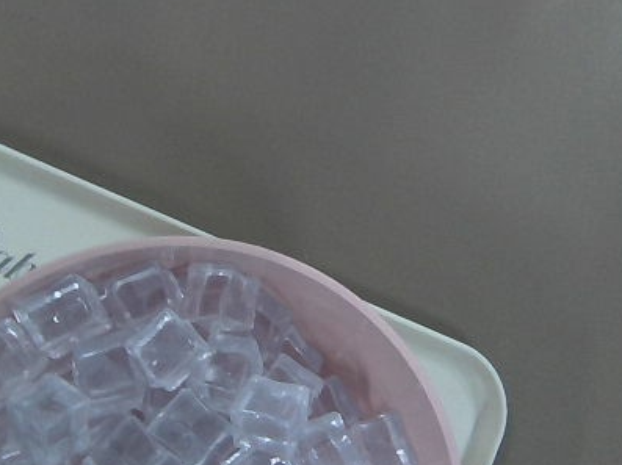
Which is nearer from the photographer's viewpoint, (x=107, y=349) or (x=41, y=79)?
(x=107, y=349)

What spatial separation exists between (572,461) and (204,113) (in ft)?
0.820

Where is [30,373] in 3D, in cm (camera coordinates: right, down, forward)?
(-9.5, 4.8, 24.8)

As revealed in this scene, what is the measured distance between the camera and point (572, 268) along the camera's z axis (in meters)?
0.368

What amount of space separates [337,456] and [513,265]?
0.142 metres

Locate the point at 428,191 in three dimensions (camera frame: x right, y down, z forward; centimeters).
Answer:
(5.8, -2.0, 35.7)

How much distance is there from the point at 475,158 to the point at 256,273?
0.484ft

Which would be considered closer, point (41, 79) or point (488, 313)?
point (41, 79)

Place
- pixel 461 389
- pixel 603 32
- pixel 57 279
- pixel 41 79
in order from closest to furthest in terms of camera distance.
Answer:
pixel 57 279, pixel 41 79, pixel 461 389, pixel 603 32

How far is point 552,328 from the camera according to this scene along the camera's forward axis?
36.6cm

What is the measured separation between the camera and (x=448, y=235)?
358 mm

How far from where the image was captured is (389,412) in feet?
0.931

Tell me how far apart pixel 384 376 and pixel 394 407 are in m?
0.015

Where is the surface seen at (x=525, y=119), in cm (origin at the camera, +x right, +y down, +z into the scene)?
(10.9, -5.7, 36.6)

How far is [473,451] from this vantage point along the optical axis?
350 millimetres

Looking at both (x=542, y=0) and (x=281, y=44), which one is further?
(x=542, y=0)

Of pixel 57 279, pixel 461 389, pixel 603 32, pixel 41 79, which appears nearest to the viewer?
pixel 57 279

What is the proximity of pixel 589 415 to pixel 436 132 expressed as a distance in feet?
0.535

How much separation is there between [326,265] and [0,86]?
0.169 meters

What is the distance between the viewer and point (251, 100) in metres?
0.343

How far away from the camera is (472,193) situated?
36.0 centimetres

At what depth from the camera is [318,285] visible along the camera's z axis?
0.819 feet

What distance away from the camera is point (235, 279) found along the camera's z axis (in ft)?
0.888
